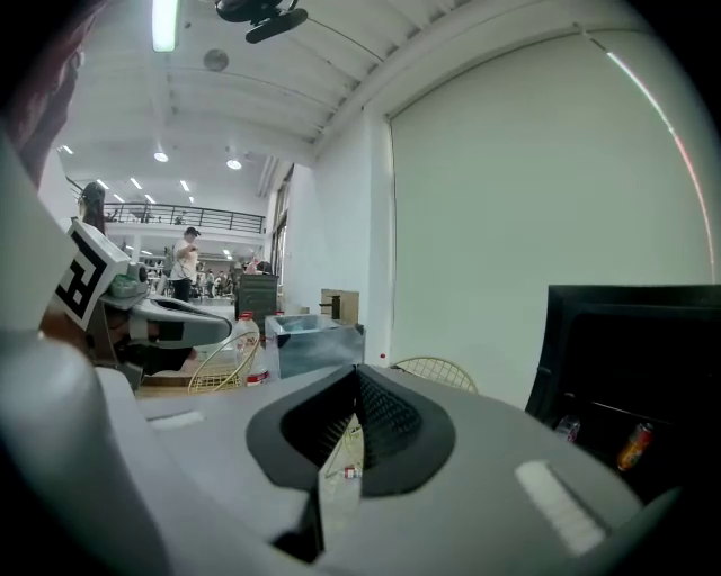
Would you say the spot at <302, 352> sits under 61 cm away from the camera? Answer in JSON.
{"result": false}
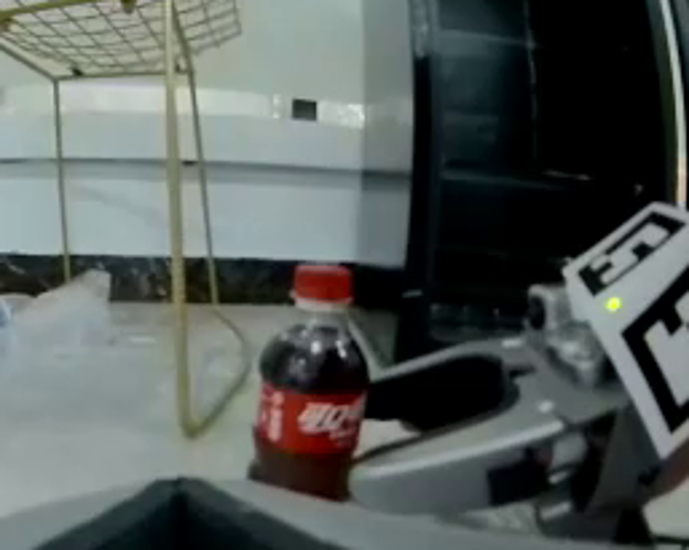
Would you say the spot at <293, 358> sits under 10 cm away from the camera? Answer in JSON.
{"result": false}
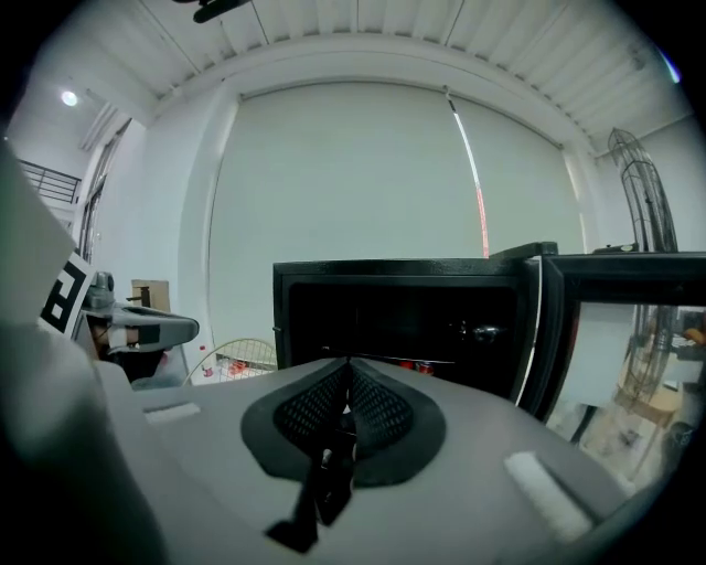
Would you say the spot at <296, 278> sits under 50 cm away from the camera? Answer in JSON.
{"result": true}
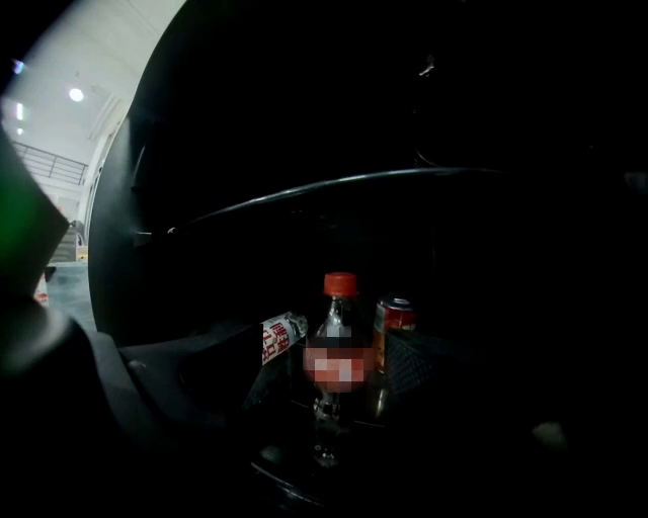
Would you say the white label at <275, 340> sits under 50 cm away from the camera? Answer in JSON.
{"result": true}
